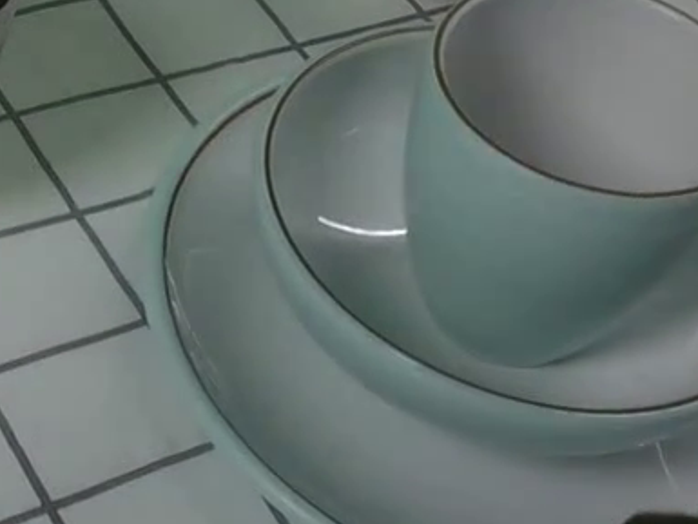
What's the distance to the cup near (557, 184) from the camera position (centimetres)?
Its depth is about 36.3 cm.
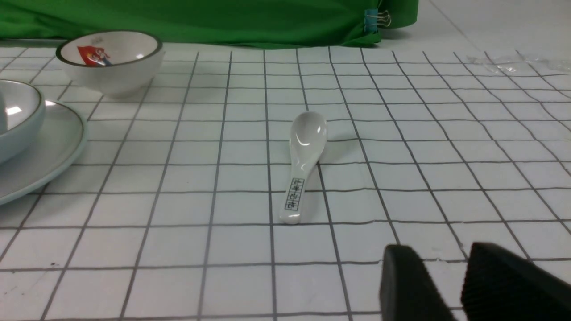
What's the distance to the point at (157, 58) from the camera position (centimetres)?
Its depth is about 45.4 cm.
